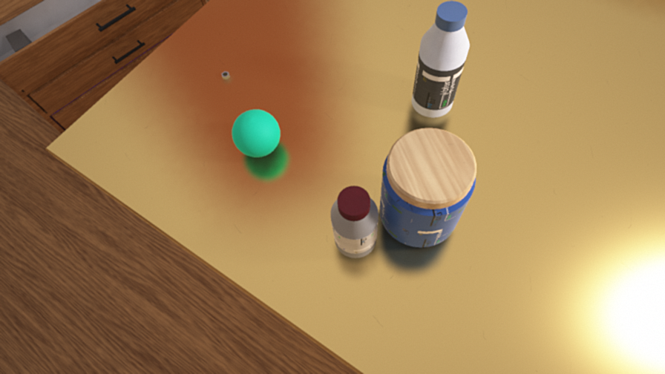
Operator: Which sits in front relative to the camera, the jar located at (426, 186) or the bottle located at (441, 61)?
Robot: the jar
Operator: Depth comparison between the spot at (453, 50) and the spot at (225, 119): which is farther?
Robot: the spot at (225, 119)
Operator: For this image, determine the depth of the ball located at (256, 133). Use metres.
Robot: 0.474m
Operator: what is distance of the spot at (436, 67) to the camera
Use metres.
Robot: 0.456m
